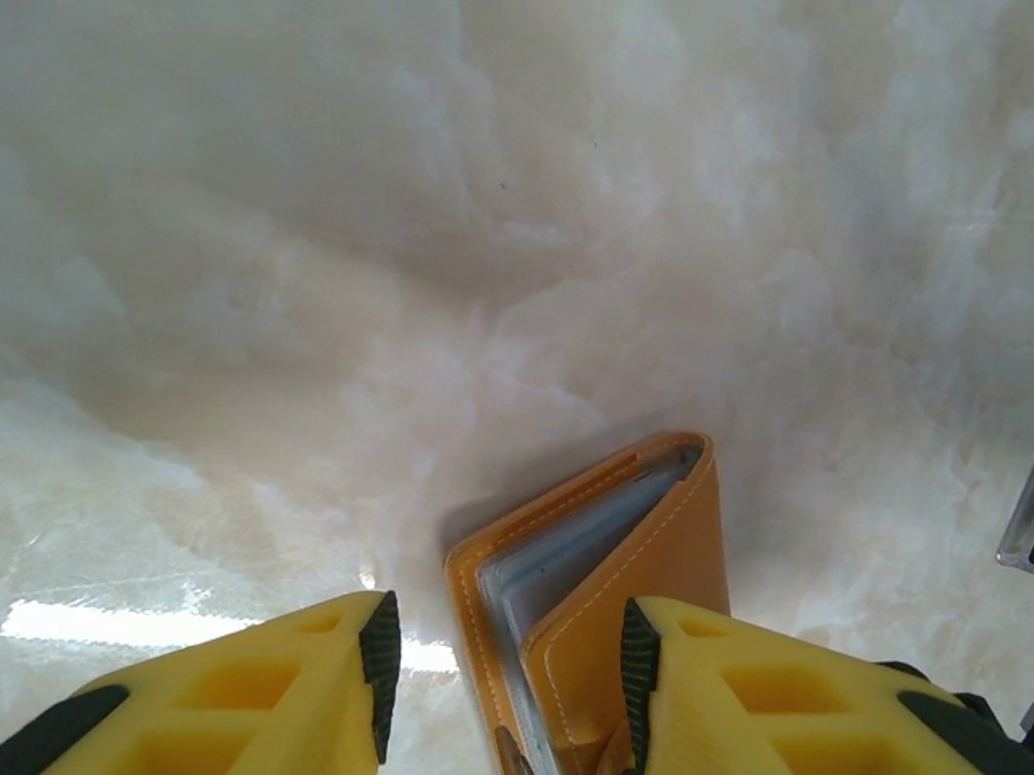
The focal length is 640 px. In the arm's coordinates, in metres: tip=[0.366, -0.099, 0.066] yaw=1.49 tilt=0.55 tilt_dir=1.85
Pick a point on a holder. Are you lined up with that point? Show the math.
Holder: pixel (663, 533)
Where the gripper would land: (389, 494)
Offset right in the image ~ 0.056 m
Offset up in the image ~ -0.013 m
Image right, in the arm's axes = (cos(yaw), sin(yaw)) = (cos(1.49), sin(1.49)) = (0.081, 0.997)
Image up, in the arm's axes = (-sin(yaw), cos(yaw)) = (-0.997, 0.081)
Move = offset right * image right + offset up * image up = 0.056 * (0.081, 0.997) + (-0.013) * (-0.997, 0.081) = (0.017, 0.055) m
New position = tip + move = (0.366, -0.099) + (0.017, 0.055) = (0.383, -0.044) m
Length of the move = sqrt(0.017**2 + 0.055**2) = 0.058 m
Lined up (within 0.02 m)? 0.058 >= 0.02, so no
